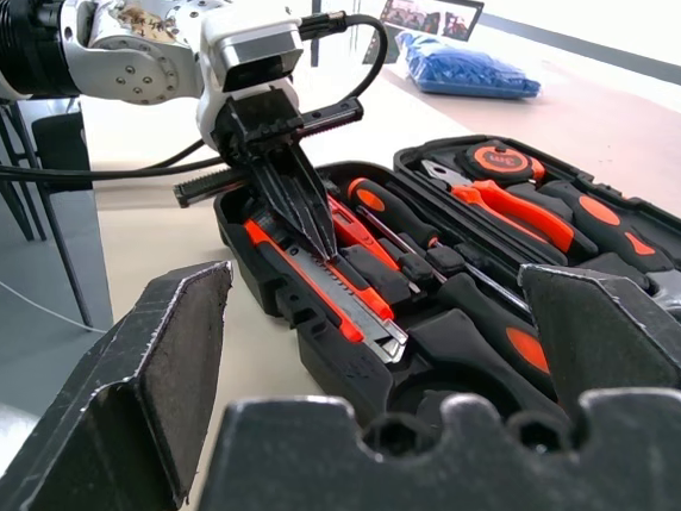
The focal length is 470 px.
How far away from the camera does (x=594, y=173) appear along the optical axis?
47.4 centimetres

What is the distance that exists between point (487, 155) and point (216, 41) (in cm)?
26.2

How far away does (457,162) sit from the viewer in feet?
1.320

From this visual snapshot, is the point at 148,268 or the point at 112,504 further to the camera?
the point at 148,268

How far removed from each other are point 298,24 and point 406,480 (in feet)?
0.745

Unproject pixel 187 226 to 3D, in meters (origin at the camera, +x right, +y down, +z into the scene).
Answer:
(-0.106, -0.020, 0.328)

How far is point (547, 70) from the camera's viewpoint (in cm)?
81.5

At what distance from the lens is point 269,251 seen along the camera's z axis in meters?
0.265

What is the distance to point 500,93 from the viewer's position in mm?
629

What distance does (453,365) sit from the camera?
216 mm

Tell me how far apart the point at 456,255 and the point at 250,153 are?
135mm

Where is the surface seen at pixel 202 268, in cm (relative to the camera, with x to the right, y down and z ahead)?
(-2.6, 0.3, 9.1)

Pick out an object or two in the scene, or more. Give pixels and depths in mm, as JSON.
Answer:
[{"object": "utility knife", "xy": [327, 292], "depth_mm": 245}]

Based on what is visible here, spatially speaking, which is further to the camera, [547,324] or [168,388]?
[547,324]

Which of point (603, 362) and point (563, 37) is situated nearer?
point (603, 362)

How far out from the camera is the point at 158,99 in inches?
12.56

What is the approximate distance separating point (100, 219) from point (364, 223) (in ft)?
0.606

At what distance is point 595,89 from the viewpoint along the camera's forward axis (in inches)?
29.04
